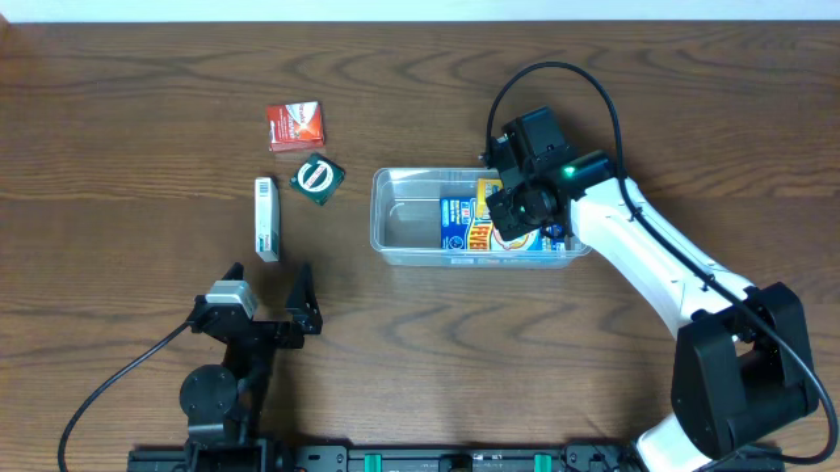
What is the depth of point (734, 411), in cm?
44.7
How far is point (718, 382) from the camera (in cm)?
43.9
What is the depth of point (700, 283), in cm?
47.4
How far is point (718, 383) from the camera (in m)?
0.44
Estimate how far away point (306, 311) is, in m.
0.69
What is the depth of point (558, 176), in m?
0.61
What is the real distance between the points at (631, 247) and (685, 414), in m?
0.14
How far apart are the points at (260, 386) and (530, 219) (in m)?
0.38
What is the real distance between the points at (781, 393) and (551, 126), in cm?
34.3
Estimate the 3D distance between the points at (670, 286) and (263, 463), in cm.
44.8
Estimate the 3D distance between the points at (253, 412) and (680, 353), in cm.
44.8
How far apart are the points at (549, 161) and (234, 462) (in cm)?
46.7
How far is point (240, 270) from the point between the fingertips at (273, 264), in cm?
4.8
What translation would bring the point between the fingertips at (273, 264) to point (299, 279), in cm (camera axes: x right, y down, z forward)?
4.1, 1.7, -3.8
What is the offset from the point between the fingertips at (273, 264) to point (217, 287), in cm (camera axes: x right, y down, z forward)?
-6.2, 2.7, -2.9
